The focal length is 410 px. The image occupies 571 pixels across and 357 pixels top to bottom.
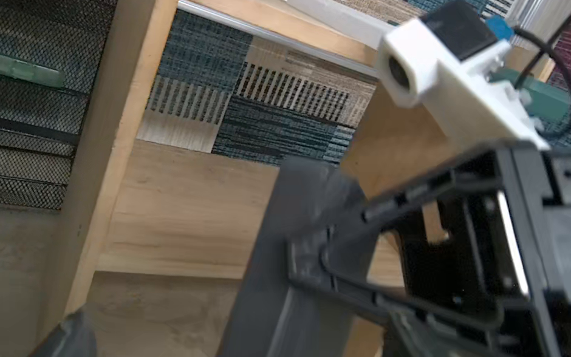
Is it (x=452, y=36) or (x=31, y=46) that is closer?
(x=452, y=36)

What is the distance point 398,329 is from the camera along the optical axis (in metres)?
0.10

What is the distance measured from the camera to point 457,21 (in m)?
0.18

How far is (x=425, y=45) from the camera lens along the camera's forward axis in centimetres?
18.6

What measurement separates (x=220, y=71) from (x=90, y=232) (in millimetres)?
425

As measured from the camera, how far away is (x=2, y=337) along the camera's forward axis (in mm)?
464

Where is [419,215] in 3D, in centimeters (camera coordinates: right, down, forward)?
(5.4, 1.3, 18.0)

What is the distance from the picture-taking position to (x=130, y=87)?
0.859ft

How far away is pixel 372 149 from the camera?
60.3 cm

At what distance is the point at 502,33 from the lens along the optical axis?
18.2 centimetres

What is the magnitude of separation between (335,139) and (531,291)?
0.74 meters

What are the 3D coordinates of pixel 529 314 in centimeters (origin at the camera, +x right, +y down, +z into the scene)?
(6.9, 3.5, 13.4)

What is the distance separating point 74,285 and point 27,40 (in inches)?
14.24

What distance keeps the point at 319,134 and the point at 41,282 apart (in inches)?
21.24

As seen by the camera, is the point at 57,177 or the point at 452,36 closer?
the point at 452,36

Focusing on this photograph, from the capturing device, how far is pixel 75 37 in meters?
0.53

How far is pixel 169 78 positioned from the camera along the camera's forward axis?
64.3cm

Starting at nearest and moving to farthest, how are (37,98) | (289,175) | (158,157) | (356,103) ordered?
(289,175) < (158,157) < (37,98) < (356,103)

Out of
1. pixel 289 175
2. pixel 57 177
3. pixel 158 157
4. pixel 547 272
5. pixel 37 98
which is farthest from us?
pixel 57 177

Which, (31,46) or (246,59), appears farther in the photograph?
(246,59)

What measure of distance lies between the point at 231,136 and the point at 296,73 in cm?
16.4

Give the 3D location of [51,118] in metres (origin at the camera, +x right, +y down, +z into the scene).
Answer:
(-0.353, -0.085, 0.574)

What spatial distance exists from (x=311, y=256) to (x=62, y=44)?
533 millimetres
